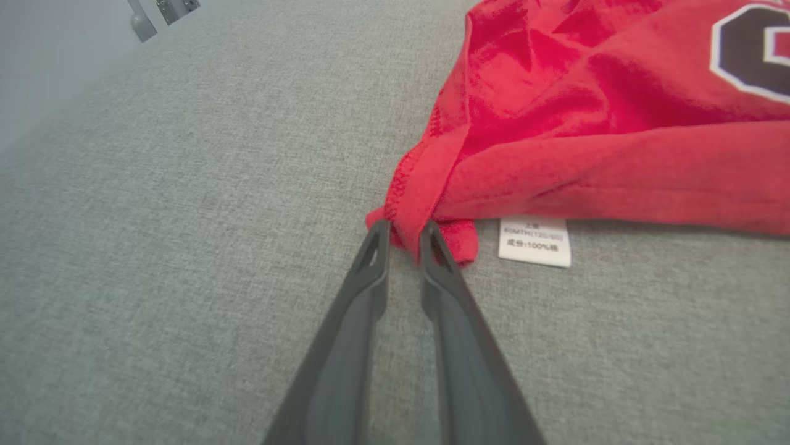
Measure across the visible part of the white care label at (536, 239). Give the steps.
True span ≈ 2.6 cm
Opposite edges: (499, 235), (569, 243)
Apparent span = √((569 − 499)² + (243 − 235)²) = 70 px
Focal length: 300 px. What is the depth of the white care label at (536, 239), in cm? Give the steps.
Distance = focal length × true span / apparent span = 300 × 2.6 / 70 = 11.1 cm
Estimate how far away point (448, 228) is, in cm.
11.4
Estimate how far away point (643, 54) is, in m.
0.118
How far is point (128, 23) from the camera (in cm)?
54.8
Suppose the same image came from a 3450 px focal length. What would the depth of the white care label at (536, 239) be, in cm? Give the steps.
Distance = focal length × true span / apparent span = 3450 × 2.6 / 70 = 128.1 cm
